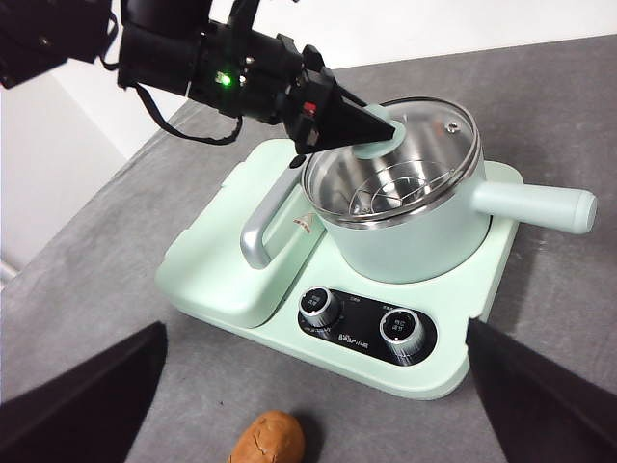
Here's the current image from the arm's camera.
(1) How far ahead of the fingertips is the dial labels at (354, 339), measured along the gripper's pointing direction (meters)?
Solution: I'd say 0.214 m.
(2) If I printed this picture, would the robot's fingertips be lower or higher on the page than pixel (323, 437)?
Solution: The robot's fingertips are higher in the picture.
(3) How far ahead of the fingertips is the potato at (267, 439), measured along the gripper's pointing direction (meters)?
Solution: I'd say 0.169 m.
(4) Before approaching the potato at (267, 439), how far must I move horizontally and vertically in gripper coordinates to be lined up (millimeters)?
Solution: You'd move 41 mm to the left and 219 mm down.
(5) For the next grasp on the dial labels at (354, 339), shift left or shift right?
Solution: Easy: right.
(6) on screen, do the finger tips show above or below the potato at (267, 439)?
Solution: In the image, the finger tips are above the potato at (267, 439).
